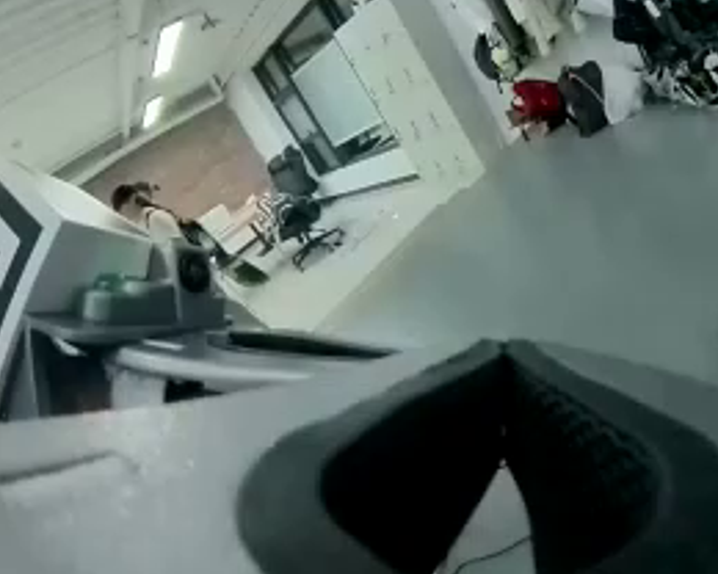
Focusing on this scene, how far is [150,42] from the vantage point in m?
3.784

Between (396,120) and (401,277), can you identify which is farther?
(396,120)

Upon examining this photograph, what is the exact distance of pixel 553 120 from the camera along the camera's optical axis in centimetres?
256.5

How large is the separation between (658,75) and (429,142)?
2.135 metres

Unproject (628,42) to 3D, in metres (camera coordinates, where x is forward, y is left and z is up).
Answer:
(1.726, -1.484, 1.330)

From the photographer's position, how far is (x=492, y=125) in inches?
126.31

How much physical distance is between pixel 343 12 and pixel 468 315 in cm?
409.2

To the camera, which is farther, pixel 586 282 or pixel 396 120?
pixel 396 120

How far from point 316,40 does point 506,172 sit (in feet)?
12.038

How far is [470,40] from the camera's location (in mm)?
2848

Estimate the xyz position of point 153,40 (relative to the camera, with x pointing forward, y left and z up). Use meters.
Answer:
(3.745, 2.214, 2.217)

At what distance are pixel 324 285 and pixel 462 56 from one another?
2.231 meters

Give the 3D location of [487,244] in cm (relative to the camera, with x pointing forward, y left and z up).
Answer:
(204.9, -63.1, 19.5)

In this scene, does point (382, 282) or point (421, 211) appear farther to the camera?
point (421, 211)

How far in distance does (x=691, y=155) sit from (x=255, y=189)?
679.3 centimetres

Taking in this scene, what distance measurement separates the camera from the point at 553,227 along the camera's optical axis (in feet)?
5.625

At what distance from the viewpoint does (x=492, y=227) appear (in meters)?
2.128

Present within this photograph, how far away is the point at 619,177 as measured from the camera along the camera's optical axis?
63.67 inches

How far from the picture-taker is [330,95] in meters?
5.425

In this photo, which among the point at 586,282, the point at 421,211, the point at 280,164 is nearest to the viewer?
the point at 586,282

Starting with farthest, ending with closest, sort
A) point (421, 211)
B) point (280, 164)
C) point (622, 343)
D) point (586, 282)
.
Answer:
1. point (280, 164)
2. point (421, 211)
3. point (586, 282)
4. point (622, 343)

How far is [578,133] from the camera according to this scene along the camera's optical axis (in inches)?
89.36

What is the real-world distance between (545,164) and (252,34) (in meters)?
4.850
